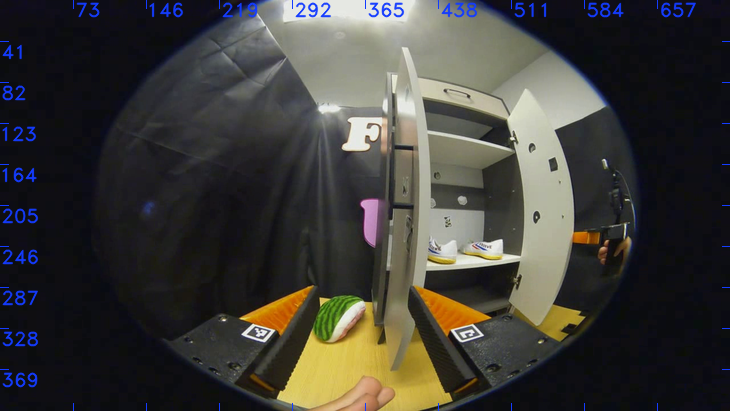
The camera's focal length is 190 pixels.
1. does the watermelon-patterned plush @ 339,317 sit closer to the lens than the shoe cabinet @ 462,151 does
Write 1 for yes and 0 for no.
1
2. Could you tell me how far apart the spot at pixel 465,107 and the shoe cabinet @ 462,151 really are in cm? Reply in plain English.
As the crow flies, the spot at pixel 465,107 to the shoe cabinet @ 462,151 is 21.4 centimetres.
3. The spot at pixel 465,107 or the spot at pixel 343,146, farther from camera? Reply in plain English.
Given the spot at pixel 465,107 and the spot at pixel 343,146, the farther one from the lens is the spot at pixel 343,146.
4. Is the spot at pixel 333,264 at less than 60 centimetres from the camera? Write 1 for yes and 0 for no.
0
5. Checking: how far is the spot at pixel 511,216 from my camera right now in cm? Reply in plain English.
The spot at pixel 511,216 lies at roughly 52.0 centimetres from the camera.
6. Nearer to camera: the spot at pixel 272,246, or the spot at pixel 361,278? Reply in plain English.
In the depth comparison of the spot at pixel 272,246 and the spot at pixel 361,278, the closer one is the spot at pixel 272,246.
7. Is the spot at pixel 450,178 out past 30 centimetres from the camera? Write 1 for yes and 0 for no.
1
